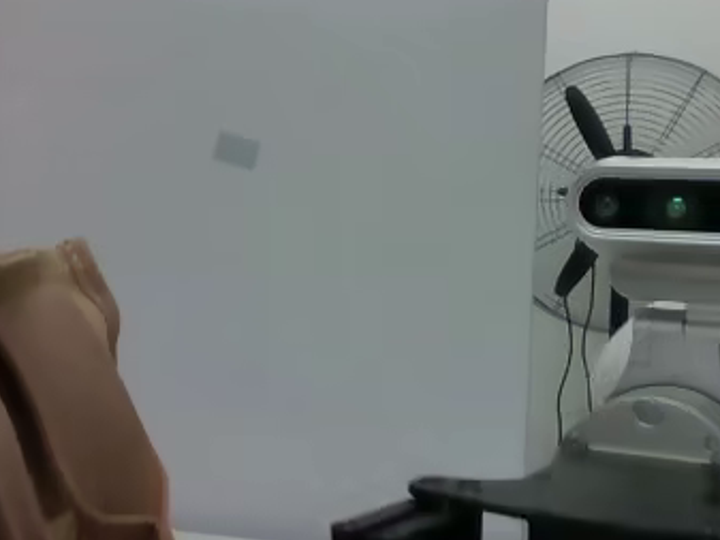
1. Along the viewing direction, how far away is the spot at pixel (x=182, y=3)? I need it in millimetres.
909mm
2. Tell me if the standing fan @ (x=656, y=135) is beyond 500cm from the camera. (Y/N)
N
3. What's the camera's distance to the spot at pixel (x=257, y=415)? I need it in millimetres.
914mm
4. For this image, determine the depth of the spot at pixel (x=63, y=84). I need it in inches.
36.5in
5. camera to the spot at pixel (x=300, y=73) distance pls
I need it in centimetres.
89.8cm
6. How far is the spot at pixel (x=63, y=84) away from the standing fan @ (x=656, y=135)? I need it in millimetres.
2011mm
